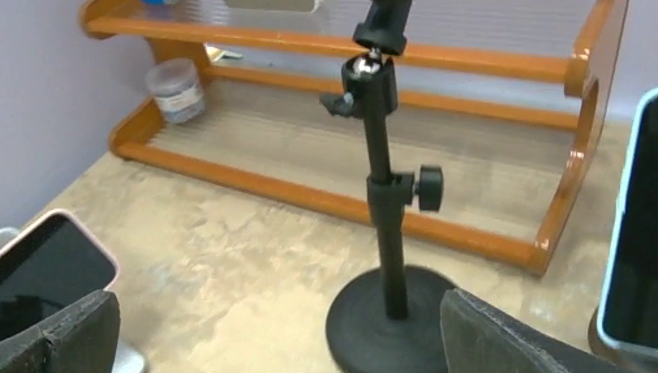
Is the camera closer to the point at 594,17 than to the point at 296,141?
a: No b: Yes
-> b
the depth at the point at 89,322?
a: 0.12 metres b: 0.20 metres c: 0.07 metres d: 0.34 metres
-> a
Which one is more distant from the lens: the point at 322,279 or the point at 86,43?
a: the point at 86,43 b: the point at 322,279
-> a
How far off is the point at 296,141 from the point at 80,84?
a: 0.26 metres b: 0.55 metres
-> a
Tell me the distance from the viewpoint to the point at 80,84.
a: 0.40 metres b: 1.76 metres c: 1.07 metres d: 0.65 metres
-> d
